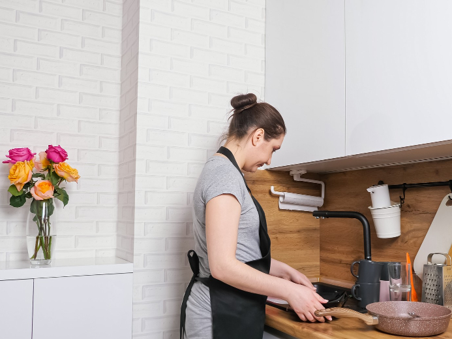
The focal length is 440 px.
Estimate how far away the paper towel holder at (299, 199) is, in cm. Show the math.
Edges: (270, 190), (325, 190)
True span ~ 27.9 cm
Span in the image = 325 - 270 = 55 px
Distance from the camera = focal length * true span / span in the image = 440 * 27.9 / 55 = 223.2 cm
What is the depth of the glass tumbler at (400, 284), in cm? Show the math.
Edges: (398, 262), (399, 301)
True span ~ 13.6 cm
Span in the image = sqrt((399 - 398)**2 + (301 - 262)**2) = 39 px
Distance from the camera = focal length * true span / span in the image = 440 * 13.6 / 39 = 153.4 cm
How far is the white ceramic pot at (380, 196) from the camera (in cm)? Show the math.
Edges: (376, 184), (380, 208)
True span ~ 9.7 cm
Span in the image = sqrt((380 - 376)**2 + (208 - 184)**2) = 24 px
Distance from the camera = focal length * true span / span in the image = 440 * 9.7 / 24 = 177.8 cm
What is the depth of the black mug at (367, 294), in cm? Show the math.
Edges: (351, 294), (379, 294)
True span ~ 10.6 cm
Span in the image = 379 - 351 = 28 px
Distance from the camera = focal length * true span / span in the image = 440 * 10.6 / 28 = 166.6 cm
